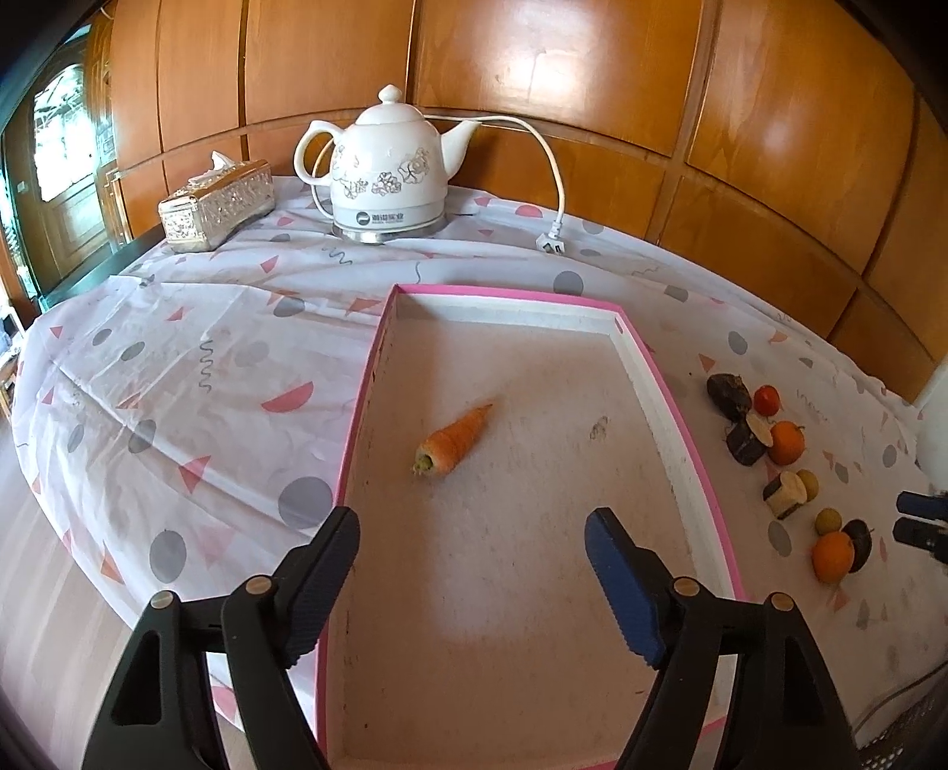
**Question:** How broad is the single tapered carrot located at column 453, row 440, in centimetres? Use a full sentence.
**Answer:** Width-wise, the single tapered carrot located at column 453, row 440 comes in at 1.9 cm.

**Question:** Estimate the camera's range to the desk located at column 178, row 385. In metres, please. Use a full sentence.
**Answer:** The z-distance from the camera to the desk located at column 178, row 385 is 0.217 m.

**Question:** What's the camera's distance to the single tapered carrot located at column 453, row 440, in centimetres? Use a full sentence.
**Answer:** From the viewpoint of this photo, the single tapered carrot located at column 453, row 440 is 18.4 cm away.

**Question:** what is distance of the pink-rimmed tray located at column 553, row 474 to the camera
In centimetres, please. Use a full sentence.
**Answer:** The pink-rimmed tray located at column 553, row 474 has a depth from the camera of 19.9 cm.

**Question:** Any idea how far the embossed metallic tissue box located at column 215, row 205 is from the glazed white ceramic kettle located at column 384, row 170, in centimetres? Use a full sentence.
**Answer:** Taking depth into account, the embossed metallic tissue box located at column 215, row 205 and the glazed white ceramic kettle located at column 384, row 170 are 27.0 cm apart.

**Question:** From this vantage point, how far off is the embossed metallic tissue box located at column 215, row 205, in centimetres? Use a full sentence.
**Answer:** The depth of the embossed metallic tissue box located at column 215, row 205 is 35.7 cm.

